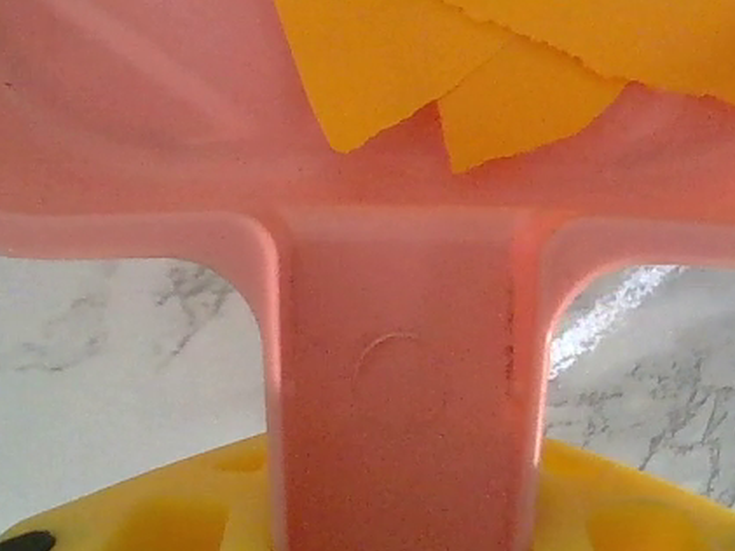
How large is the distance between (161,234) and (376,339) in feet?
0.072

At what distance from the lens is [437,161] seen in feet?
0.302

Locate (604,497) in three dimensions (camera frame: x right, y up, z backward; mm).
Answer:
(26, -25, -75)

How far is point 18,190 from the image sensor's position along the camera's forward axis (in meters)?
0.074

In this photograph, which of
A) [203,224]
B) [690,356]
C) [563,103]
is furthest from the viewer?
[690,356]

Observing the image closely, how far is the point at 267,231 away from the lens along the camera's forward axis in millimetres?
63

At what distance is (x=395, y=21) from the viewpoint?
0.084 metres

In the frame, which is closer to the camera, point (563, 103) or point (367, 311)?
point (367, 311)

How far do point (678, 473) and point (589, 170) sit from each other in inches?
4.06

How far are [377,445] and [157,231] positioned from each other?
1.16 inches

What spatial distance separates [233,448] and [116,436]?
0.302 ft

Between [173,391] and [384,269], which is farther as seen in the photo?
[173,391]

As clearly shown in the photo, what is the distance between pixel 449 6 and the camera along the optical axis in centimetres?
8.3

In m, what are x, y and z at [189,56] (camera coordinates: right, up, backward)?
(-0.024, 0.029, -0.091)

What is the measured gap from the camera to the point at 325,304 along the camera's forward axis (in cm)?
6.5

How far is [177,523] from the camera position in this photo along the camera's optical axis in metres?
0.076

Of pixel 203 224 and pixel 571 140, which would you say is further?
pixel 571 140

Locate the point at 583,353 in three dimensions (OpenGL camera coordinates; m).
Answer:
(0.048, -0.017, -0.149)

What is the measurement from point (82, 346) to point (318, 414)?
0.363 ft

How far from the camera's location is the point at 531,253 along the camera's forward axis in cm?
6.2

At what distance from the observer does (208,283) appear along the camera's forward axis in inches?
5.96

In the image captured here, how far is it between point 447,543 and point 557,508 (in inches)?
0.52

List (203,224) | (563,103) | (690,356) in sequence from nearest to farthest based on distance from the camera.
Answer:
1. (203,224)
2. (563,103)
3. (690,356)
